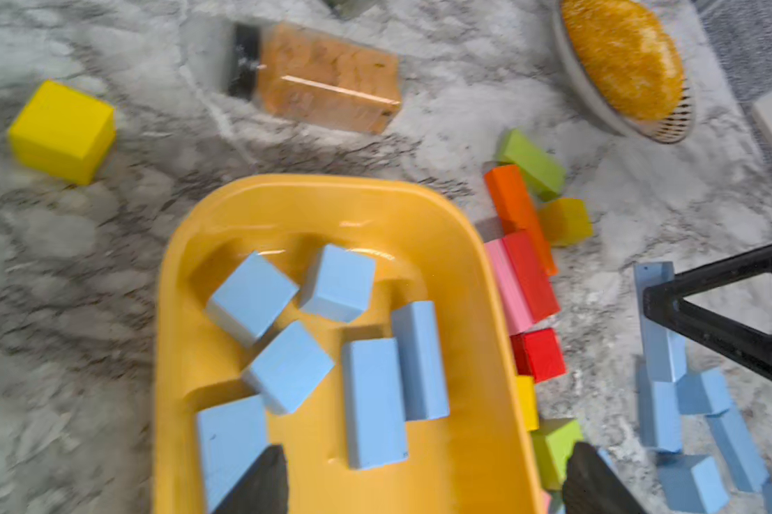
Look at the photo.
gripper advance to level with the yellow cube seen at (64, 132)	13.8 cm.
tool-frame up/down offset to the yellow cube seen at (64, 132)	Up 1.9 cm.
the yellow cube seen at (64, 132) left-right relation to gripper	Left.
